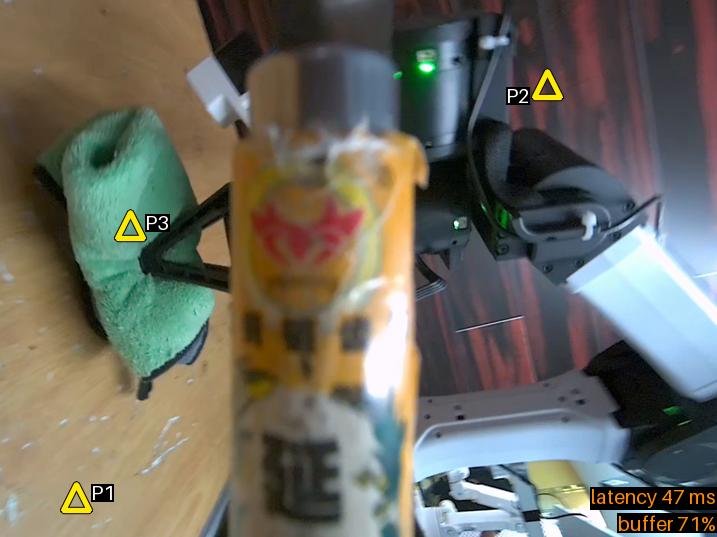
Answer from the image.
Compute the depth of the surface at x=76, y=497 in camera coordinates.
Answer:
About 19.8 centimetres.
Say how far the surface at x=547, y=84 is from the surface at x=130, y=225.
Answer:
About 61.4 centimetres.
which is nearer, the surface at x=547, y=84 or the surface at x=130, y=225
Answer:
The surface at x=130, y=225.
